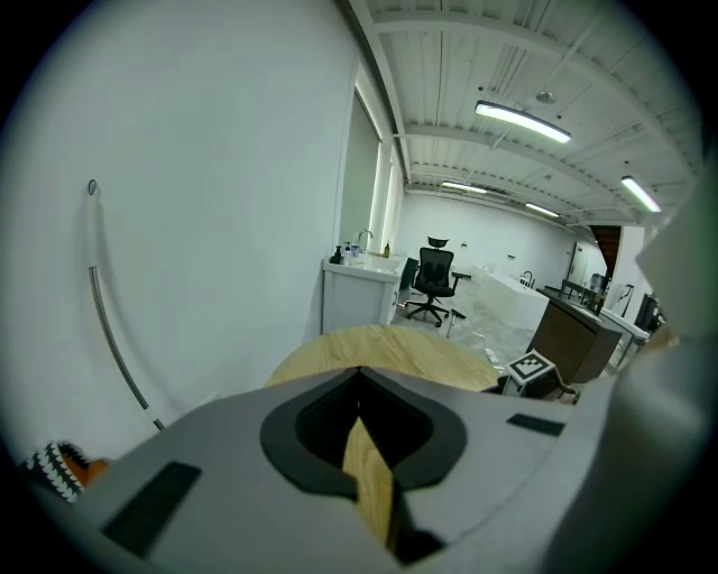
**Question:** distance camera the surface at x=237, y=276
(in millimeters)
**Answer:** 508 mm

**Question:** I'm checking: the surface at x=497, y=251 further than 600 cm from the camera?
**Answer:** no

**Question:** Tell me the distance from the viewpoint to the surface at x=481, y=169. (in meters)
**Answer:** 2.791 m

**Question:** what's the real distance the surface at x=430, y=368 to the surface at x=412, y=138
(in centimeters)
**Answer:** 357.1 cm

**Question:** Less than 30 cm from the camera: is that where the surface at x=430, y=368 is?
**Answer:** no

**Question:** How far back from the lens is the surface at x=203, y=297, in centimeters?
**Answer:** 40.0 cm

